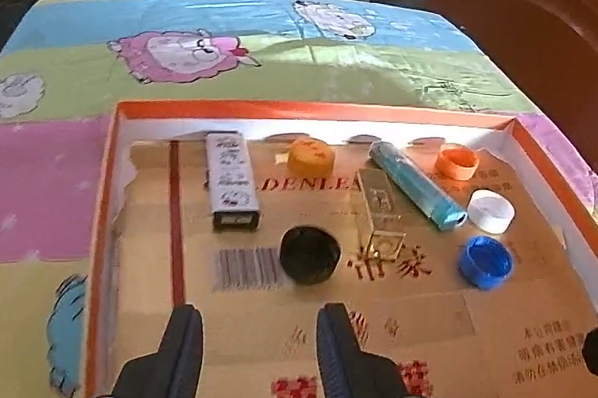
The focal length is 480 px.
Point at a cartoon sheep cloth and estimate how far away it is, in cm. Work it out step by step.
Pixel: (175, 58)
Endpoints: (120, 58), (249, 54)
Size in pixels = √((249 − 120)² + (58 − 54)²) = 129 px
Actual size ≈ 11.6 cm
Distance from the camera = focal length × actual size / size in pixels = 480 × 11.6 / 129 = 43.2 cm
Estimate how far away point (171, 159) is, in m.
0.295
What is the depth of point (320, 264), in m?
0.230
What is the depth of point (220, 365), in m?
0.197
